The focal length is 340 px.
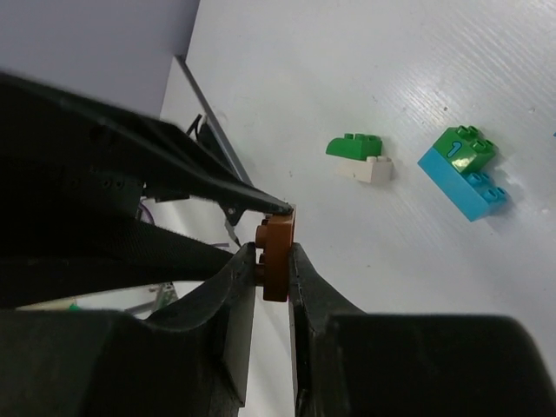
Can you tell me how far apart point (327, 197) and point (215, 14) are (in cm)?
38.8

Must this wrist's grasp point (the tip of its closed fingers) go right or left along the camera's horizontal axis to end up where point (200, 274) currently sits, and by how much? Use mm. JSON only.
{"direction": "left", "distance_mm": 31}

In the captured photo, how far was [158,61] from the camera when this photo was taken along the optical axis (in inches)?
28.29

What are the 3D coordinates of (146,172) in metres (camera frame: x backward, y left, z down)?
(-0.122, 0.050, -0.012)

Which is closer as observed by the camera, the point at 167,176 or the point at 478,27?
the point at 167,176

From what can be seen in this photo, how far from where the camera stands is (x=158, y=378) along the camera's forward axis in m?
0.04

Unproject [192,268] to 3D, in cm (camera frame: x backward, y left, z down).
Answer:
(-14.2, 3.9, 2.5)

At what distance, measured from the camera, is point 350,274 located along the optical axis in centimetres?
40.0

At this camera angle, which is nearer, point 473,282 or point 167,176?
point 167,176

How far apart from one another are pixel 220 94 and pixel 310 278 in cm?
55.5

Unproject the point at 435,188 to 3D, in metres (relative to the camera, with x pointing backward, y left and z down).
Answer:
(-0.302, -0.134, -0.017)

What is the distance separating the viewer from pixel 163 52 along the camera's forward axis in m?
0.71

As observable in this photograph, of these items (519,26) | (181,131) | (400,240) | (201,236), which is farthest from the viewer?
(201,236)

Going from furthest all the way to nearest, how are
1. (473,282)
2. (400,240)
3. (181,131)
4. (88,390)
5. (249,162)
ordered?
1. (249,162)
2. (400,240)
3. (473,282)
4. (181,131)
5. (88,390)

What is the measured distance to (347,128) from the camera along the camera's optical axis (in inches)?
14.78

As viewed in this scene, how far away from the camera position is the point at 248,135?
1.768ft

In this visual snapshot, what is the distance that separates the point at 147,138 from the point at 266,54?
14.83 inches

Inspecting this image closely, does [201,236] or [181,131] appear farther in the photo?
[201,236]

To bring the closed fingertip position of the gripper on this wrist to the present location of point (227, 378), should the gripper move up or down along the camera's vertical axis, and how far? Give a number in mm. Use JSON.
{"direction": "down", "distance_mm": 19}

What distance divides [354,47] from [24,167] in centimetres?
32.4

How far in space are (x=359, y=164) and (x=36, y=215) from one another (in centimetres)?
26.5

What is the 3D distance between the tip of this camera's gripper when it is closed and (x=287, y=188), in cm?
33.1

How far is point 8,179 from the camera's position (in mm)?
114

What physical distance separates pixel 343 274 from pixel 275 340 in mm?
230

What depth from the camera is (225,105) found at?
0.59 m

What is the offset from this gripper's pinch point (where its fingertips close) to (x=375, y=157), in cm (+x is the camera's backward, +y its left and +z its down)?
(-18.0, -9.3, -6.6)

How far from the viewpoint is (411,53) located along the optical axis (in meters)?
0.30
